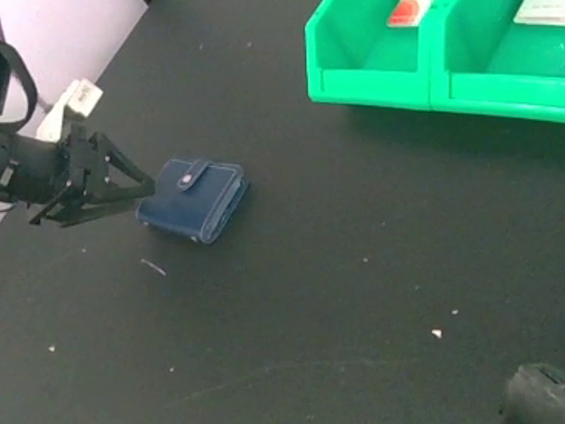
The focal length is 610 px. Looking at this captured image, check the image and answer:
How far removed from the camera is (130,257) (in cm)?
59.2

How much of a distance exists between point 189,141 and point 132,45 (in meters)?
0.303

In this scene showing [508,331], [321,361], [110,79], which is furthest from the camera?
[110,79]

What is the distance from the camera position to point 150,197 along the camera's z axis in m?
0.599

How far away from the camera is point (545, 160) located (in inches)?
17.36

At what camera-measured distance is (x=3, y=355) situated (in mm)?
604

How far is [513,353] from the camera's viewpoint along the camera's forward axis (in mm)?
377

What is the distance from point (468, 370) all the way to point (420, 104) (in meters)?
0.206

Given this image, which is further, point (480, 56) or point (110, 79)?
point (110, 79)

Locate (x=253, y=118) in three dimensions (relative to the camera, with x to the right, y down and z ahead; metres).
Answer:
(-0.031, -0.097, 0.629)

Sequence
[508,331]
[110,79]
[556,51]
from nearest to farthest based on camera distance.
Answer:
[508,331] < [556,51] < [110,79]

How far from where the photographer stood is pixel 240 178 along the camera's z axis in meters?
0.562

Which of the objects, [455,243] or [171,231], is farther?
[171,231]

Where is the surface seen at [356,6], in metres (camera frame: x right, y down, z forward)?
(0.068, -0.190, 0.567)

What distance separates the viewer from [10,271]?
2.247 feet

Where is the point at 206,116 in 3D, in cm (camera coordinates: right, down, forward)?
(-8.5, -10.7, 67.3)

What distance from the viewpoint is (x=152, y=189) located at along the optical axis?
565mm

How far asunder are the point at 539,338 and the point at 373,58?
1.012 ft

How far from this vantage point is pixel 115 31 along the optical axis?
37.84 inches

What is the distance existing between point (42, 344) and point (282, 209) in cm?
27.8

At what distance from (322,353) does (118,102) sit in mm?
501

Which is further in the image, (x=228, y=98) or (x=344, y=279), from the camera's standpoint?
(x=228, y=98)

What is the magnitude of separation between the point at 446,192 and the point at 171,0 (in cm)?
60.9
